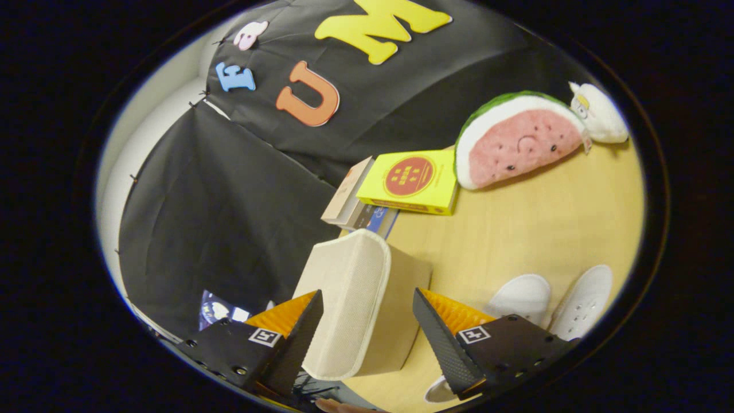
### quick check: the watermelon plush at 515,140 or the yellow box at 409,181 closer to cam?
the watermelon plush

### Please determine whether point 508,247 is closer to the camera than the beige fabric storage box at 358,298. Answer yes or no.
no

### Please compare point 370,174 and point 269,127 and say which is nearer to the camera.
point 370,174

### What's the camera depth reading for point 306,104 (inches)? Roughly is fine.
approximately 23 inches

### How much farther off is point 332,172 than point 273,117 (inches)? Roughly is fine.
approximately 10 inches

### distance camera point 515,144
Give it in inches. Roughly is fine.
approximately 8 inches

